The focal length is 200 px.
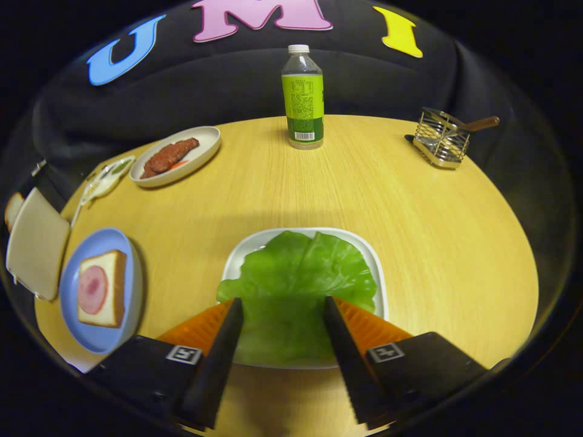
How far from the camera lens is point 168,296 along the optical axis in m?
0.157

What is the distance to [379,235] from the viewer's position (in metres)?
0.186

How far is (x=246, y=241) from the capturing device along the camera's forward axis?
18.2 centimetres

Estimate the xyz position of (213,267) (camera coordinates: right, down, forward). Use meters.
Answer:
(-0.076, 0.054, 0.178)

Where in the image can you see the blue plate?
(75, 331)

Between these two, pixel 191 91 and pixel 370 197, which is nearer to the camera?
pixel 370 197

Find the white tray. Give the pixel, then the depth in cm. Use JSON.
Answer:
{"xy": [378, 267], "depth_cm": 15.3}

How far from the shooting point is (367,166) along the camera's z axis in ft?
0.873

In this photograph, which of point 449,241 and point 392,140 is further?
point 392,140

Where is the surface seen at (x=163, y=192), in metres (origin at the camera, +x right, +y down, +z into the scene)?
(-0.207, -0.050, 0.272)

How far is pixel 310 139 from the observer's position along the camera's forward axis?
28.5 centimetres

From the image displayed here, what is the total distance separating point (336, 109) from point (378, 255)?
0.501 metres

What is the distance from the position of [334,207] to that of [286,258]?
3.72 inches

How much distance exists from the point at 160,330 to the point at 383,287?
0.210 m

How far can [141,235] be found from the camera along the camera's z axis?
0.699 feet

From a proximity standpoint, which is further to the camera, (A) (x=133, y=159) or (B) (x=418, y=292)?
(A) (x=133, y=159)

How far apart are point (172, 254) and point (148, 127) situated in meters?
0.547

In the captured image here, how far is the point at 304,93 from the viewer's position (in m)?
0.216

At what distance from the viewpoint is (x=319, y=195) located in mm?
232
